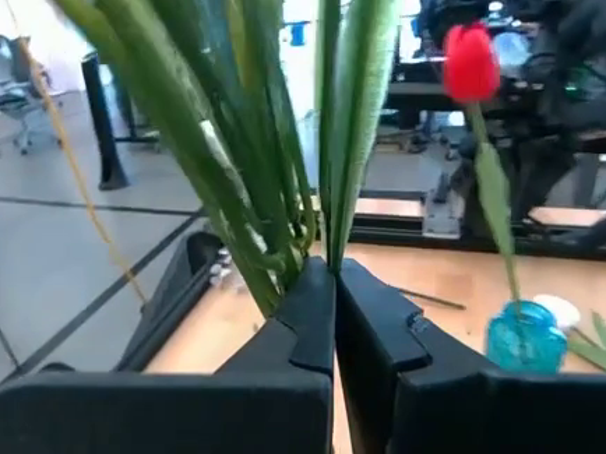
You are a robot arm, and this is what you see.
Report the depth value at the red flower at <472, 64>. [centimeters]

About 27.6 centimeters from the camera.

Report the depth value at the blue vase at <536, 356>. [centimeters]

About 32.7 centimeters from the camera.

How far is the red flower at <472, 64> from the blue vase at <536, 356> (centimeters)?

About 21.4 centimeters, straight-line.

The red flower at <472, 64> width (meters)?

It measures about 0.032 meters.

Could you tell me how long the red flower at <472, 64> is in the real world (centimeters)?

Probably 4.5 centimeters.

